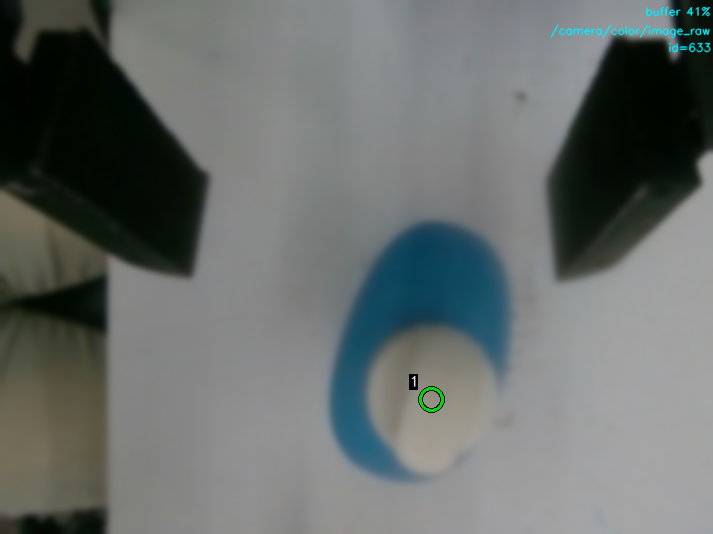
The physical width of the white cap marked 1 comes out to 3.1 cm.
